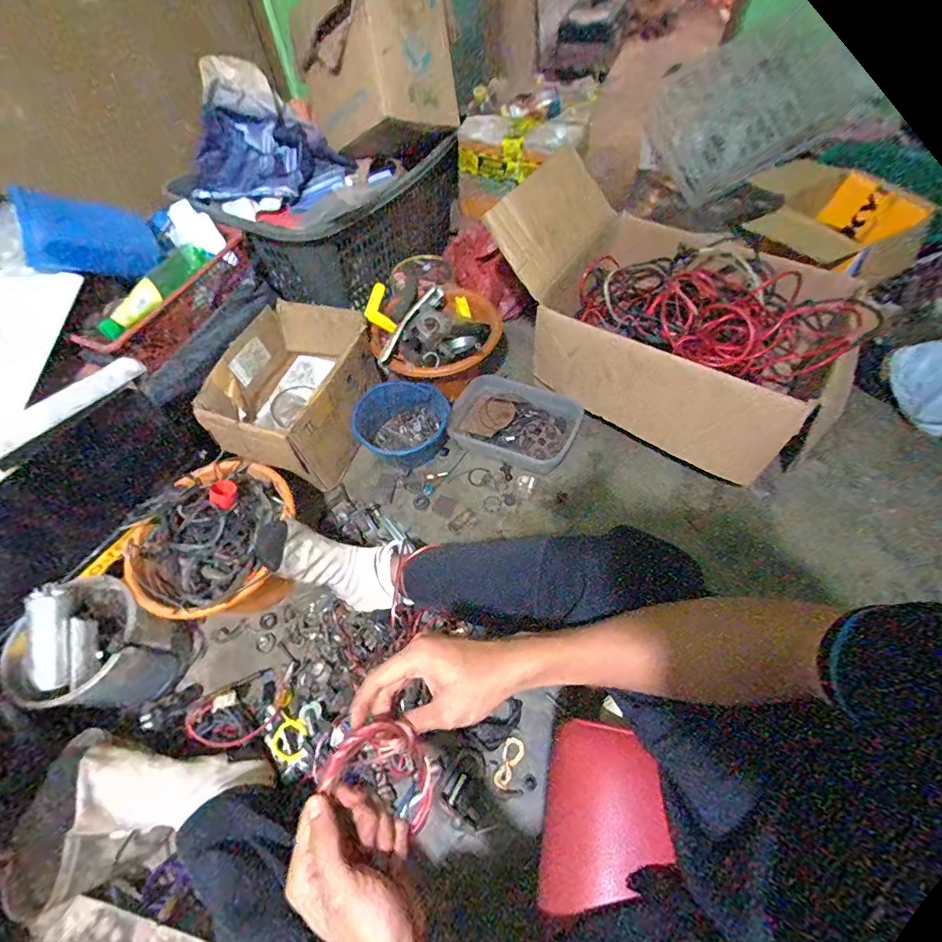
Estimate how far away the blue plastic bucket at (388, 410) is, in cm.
93.0
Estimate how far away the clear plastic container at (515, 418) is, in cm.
93.6
